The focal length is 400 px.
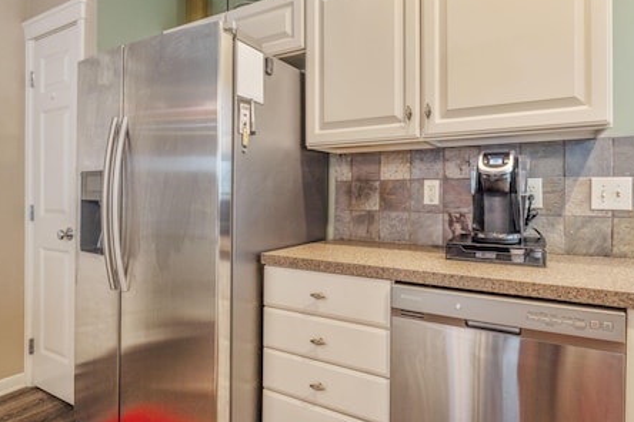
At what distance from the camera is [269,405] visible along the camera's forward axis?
5.44 ft

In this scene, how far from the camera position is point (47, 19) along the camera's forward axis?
2167 millimetres

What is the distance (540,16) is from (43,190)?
8.62 ft

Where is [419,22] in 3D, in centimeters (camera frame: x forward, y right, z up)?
(153, 40, 75)

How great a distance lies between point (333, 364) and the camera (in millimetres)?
1503

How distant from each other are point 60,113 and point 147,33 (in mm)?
683

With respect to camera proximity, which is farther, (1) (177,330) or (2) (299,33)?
(2) (299,33)

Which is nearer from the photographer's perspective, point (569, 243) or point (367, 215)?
point (569, 243)

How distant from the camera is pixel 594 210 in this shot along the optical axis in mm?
1570

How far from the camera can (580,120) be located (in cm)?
130

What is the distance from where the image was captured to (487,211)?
1.50m

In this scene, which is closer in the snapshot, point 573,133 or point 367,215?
point 573,133

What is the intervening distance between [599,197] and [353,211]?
3.43 feet

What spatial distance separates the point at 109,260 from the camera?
5.31 ft

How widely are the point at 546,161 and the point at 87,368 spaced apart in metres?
2.16

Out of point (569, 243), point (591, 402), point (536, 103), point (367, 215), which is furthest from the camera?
point (367, 215)

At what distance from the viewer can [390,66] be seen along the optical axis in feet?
5.28

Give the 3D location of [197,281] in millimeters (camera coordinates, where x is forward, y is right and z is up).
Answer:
(1488, -441, -255)

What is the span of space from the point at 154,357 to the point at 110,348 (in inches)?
10.7

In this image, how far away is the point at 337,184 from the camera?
84.0 inches

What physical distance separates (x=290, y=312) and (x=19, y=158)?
198cm

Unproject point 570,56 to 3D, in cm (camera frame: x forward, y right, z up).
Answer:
(130, 84, 52)

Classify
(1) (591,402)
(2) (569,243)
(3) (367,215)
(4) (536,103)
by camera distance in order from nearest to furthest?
(1) (591,402) < (4) (536,103) < (2) (569,243) < (3) (367,215)
